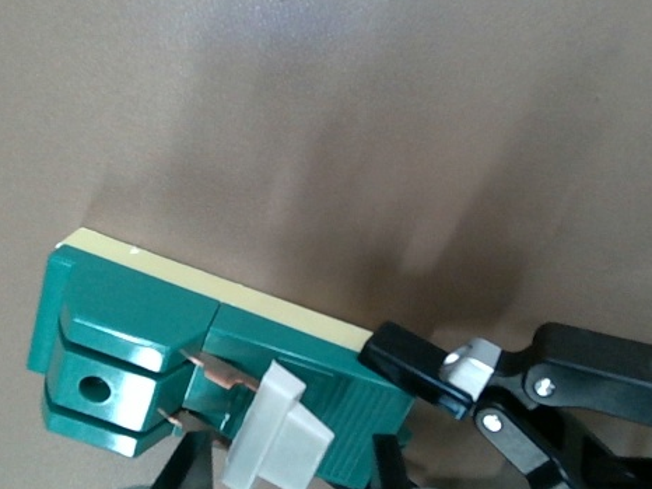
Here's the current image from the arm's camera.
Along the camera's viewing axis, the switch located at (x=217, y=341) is 0.155 m out.
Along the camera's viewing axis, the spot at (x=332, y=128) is 0.166 m out.
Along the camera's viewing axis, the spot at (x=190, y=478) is 0.136 m out.
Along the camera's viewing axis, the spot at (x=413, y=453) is 0.202 m out.
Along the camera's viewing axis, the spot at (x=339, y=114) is 0.164 m out.
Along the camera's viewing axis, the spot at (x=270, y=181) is 0.171 m out.
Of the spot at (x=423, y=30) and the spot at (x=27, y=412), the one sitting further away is the spot at (x=27, y=412).
